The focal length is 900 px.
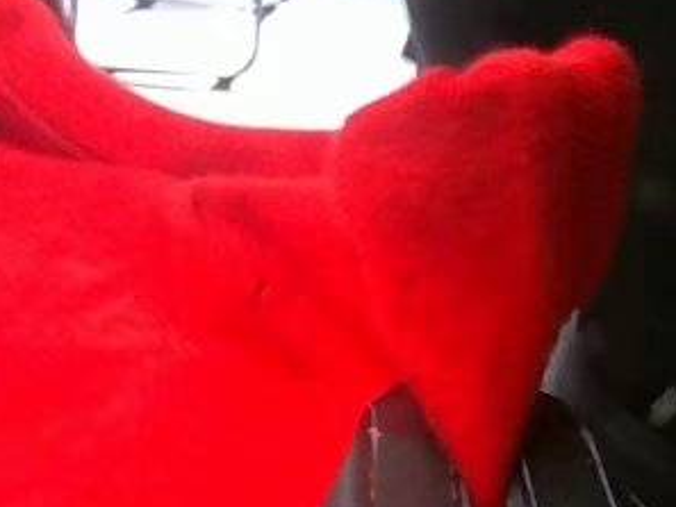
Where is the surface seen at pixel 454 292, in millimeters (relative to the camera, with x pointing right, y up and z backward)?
(10, -3, -73)

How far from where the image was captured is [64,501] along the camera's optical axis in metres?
0.12

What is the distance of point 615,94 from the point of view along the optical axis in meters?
0.07

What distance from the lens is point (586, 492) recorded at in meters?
0.07

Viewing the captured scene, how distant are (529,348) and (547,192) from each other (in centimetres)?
1.3

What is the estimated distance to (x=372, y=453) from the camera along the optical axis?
0.07 metres

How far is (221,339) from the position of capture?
0.13m

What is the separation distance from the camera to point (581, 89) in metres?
0.07

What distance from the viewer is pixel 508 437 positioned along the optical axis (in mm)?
72

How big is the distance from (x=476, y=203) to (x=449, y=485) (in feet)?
0.07

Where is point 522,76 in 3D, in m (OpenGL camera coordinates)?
(0.014, 0.014, -0.070)

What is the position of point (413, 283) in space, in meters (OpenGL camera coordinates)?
(0.006, -0.003, -0.075)

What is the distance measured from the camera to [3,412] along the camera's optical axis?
13.5cm

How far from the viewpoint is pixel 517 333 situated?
0.238 feet
